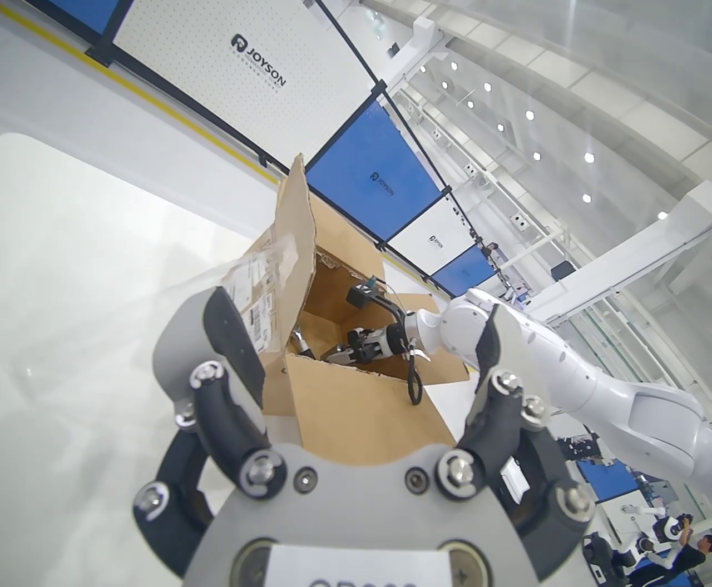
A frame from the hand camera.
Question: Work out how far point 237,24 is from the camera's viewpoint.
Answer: 1.51 metres.

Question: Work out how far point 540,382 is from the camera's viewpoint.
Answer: 0.09 metres.

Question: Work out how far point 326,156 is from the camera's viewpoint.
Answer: 2.38 metres.

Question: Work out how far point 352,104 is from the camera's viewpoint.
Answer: 2.09 metres.

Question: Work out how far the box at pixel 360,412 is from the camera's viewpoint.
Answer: 0.30 metres.

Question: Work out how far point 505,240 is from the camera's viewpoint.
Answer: 6.03 metres.

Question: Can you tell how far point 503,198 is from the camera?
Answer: 5.98 metres.

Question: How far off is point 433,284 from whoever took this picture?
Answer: 4.71 metres.

